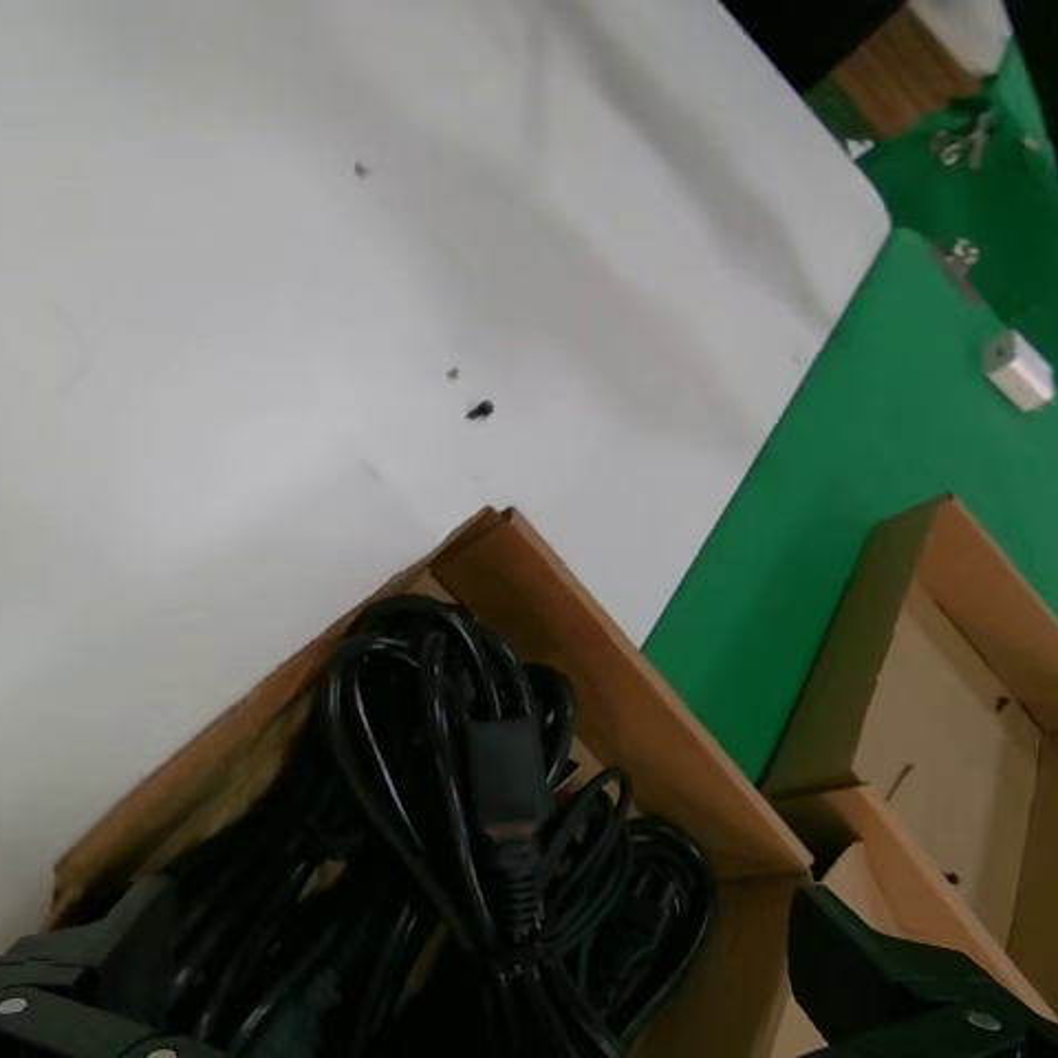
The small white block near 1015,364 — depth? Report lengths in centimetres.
The small white block near 1015,364 sits about 71.2 cm away.
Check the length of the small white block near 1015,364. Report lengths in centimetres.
It comes to about 6.7 cm.
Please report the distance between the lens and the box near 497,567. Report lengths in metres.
Close to 0.320 m.
